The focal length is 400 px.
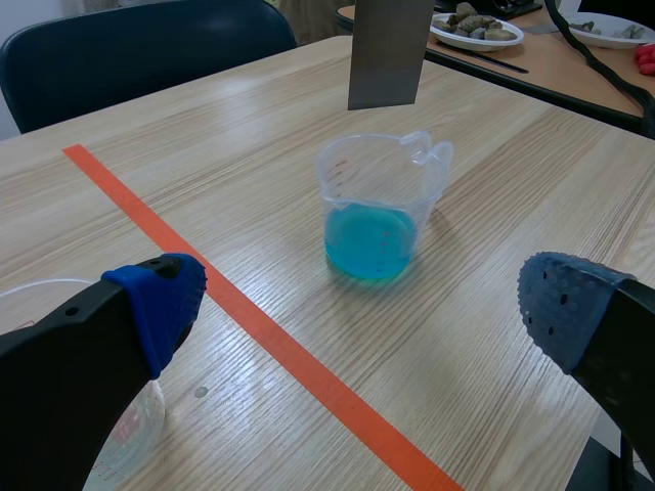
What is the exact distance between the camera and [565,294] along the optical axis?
92mm

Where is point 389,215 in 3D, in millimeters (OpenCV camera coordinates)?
(40, -26, 274)

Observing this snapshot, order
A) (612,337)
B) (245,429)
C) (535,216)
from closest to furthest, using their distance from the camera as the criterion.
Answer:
(612,337) → (245,429) → (535,216)

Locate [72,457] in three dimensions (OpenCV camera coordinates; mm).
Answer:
(-46, 36, 71)

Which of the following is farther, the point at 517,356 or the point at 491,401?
the point at 517,356

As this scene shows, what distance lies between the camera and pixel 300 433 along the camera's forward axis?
0.790 ft

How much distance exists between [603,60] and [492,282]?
614mm

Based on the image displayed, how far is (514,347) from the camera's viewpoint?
287 mm

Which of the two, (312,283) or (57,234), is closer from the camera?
(312,283)

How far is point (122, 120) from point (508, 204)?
45.6 cm

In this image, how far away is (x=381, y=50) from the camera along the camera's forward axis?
220mm

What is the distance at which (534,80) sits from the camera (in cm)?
61.7

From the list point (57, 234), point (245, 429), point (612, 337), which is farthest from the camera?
point (57, 234)

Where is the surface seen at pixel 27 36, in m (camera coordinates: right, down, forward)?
(-0.365, -0.262, 0.480)

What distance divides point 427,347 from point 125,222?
283 millimetres

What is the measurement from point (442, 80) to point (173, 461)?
60.2 cm

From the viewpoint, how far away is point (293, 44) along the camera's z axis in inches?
26.96

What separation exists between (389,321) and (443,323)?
0.041m

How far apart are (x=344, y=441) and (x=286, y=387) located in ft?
0.164

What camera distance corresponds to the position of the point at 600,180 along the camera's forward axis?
43.9 cm

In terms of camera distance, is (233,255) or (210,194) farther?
(210,194)

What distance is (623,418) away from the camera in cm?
8.0

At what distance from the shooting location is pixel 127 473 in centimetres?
22.2
